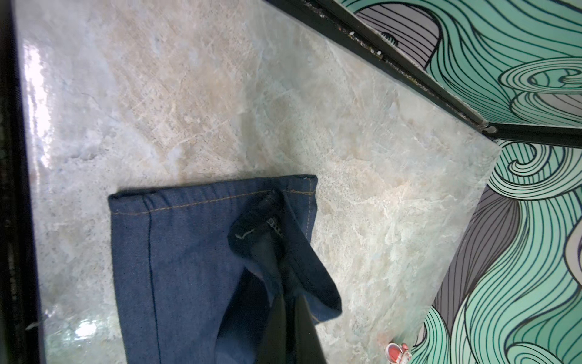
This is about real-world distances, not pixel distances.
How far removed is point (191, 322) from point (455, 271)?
647mm

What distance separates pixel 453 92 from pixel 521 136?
22.2 centimetres

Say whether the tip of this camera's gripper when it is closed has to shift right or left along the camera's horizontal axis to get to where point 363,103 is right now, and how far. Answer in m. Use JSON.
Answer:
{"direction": "right", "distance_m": 0.080}

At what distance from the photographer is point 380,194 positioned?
0.900 ft

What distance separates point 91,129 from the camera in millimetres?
113

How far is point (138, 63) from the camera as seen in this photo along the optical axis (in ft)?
0.38

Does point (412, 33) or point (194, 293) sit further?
point (412, 33)

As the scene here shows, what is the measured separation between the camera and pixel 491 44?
22.4cm

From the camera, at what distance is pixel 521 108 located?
0.36m

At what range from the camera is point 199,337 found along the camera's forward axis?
0.19 m

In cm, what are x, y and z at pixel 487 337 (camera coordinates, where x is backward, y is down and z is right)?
(-48.4, 33.4, 47.9)

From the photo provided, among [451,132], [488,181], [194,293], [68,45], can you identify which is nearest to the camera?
[68,45]

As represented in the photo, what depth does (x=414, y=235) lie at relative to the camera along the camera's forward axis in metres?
0.36

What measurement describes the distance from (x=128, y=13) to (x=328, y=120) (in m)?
0.15

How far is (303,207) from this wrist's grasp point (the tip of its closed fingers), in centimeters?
10.7

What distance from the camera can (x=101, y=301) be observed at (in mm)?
142

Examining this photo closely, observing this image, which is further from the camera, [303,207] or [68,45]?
[303,207]

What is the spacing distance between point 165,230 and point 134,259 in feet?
0.09

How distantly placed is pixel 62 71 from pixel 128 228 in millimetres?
85

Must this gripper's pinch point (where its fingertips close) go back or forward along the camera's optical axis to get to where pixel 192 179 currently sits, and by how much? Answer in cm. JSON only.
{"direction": "forward", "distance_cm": 5.4}

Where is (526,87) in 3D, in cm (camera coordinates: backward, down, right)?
(-29.0, -13.2, 34.2)

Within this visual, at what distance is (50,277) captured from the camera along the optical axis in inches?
4.90

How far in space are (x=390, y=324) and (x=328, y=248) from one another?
33.1 centimetres

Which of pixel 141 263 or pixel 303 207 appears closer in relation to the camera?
pixel 141 263

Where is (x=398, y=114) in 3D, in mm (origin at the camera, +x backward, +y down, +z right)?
(-242, -81, 133)

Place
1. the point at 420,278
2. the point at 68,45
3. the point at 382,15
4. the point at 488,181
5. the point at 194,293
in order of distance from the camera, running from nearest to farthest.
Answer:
the point at 68,45, the point at 194,293, the point at 382,15, the point at 420,278, the point at 488,181

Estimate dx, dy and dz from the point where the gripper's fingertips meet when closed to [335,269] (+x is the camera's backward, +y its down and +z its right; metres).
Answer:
(-0.179, 0.052, 0.066)
